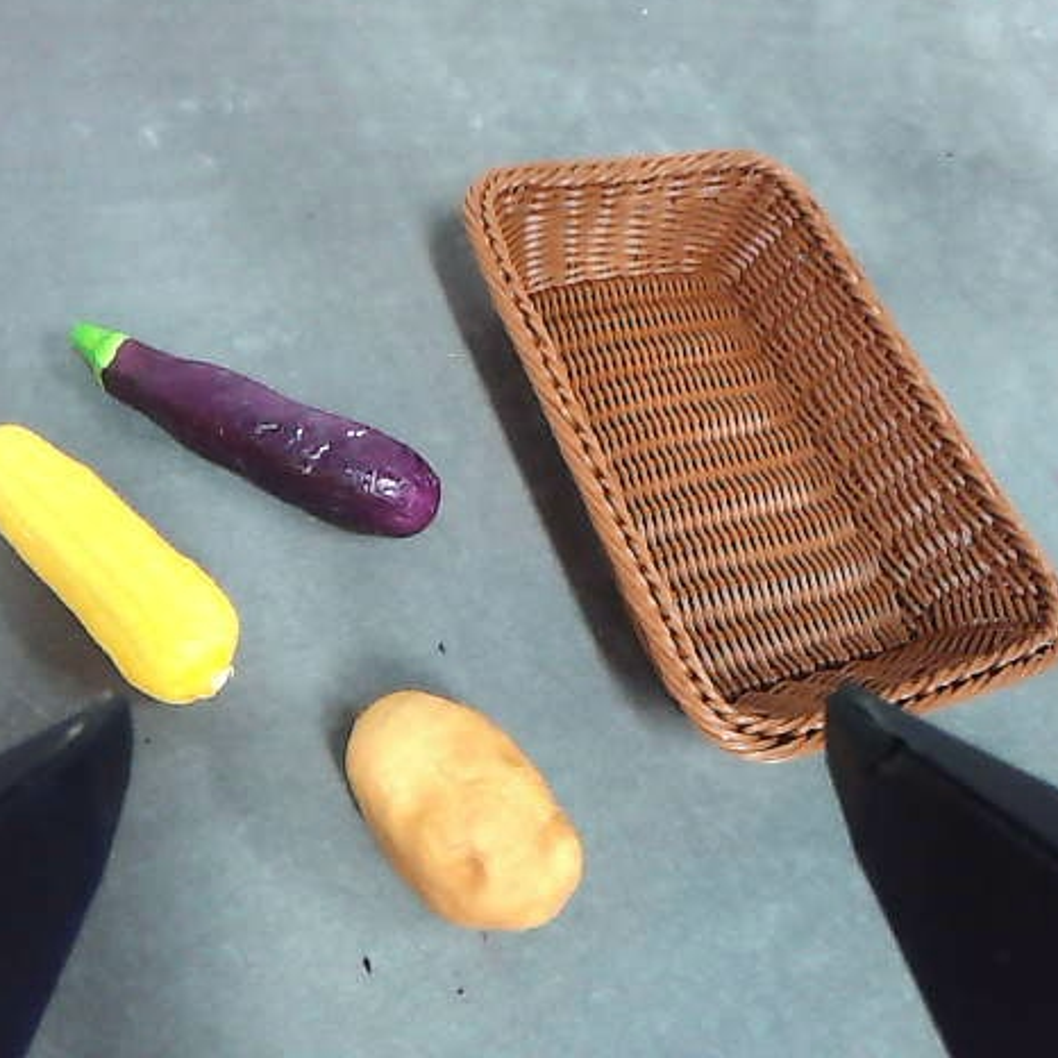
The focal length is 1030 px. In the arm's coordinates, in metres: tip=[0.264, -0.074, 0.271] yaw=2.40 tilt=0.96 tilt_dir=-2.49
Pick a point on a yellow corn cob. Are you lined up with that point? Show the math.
Yellow corn cob: at (101, 559)
Going straight down, the gripper lands at: (299, 1018)
Gap right in the image ≈ -0.087 m
Gap up in the image ≈ 0.138 m
Image right, in the arm's axes = (cos(yaw), sin(yaw)) = (cos(2.40), sin(2.40)) = (-0.737, 0.675)
Image up, in the arm's axes = (-sin(yaw), cos(yaw)) = (-0.675, -0.737)
Move = gap right × image right + gap up × image up = -0.087 × (-0.737, 0.675) + 0.138 × (-0.675, -0.737) = (-0.029, -0.160) m
Goal = tip + move = (0.264, -0.074) + (-0.029, -0.160) = (0.235, -0.234) m
Distance to move = √((-0.029)² + (-0.160)²) = 0.163 m
Lined up (within 0.02 m)? 0.163 ≥ 0.02, so no
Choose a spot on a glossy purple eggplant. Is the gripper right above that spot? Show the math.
Glossy purple eggplant: at (264, 432)
Going straight down, the gripper lands at: (299, 1018)
Gap right in the image ≈ -0.038 m
Gap up in the image ≈ 0.205 m
Image right, in the arm's axes = (cos(yaw), sin(yaw)) = (cos(2.40), sin(2.40)) = (-0.737, 0.675)
Image up, in the arm's axes = (-sin(yaw), cos(yaw)) = (-0.675, -0.737)
Move = gap right × image right + gap up × image up = -0.038 × (-0.737, 0.675) + 0.205 × (-0.675, -0.737) = (-0.110, -0.177) m
Goal = tip + move = (0.264, -0.074) + (-0.110, -0.177) = (0.154, -0.251) m
Distance to move = √((-0.110)² + (-0.177)²) = 0.208 m
Lined up (within 0.02 m)? 0.208 ≥ 0.02, so no
